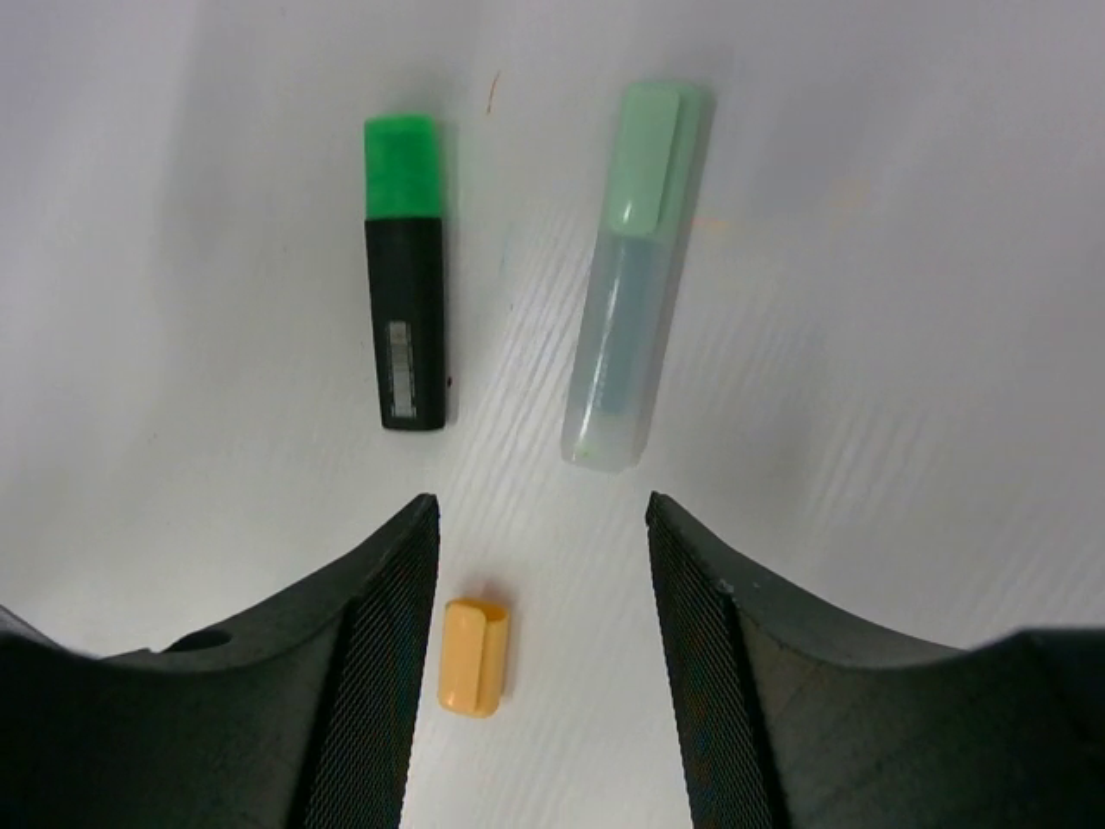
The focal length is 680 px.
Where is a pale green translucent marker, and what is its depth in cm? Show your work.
Location: (631, 275)
Edge pixels: (601, 468), (671, 81)
Size in the image = √((671 - 601)² + (468 - 81)²) = 393 px
Physical size ≈ 11.8 cm
Distance = focal length · physical size / size in the image = 680 · 11.8 / 393 = 20.4 cm
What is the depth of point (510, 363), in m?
0.231
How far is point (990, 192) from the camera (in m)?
0.181
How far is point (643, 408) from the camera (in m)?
0.217
